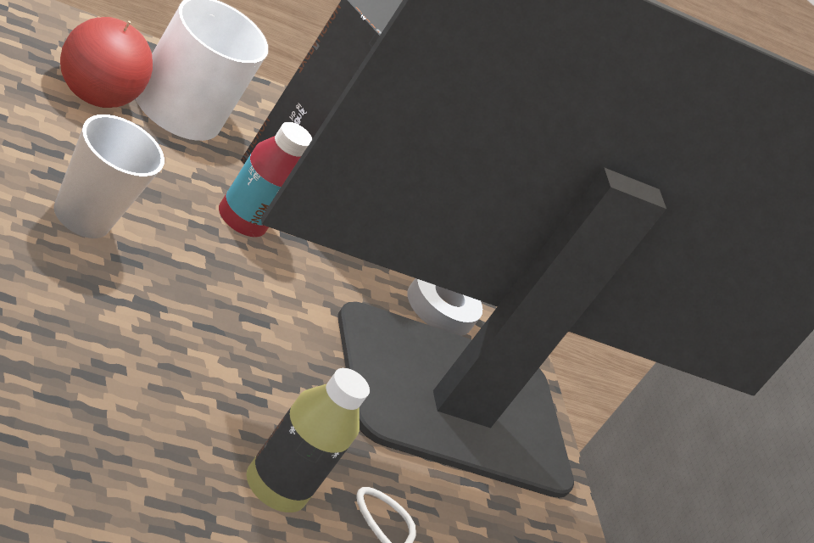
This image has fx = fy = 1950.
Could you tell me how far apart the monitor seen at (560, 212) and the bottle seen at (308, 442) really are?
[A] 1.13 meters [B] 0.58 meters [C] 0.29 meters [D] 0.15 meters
C
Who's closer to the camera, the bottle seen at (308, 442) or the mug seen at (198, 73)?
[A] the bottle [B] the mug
A
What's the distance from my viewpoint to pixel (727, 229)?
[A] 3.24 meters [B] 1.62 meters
B
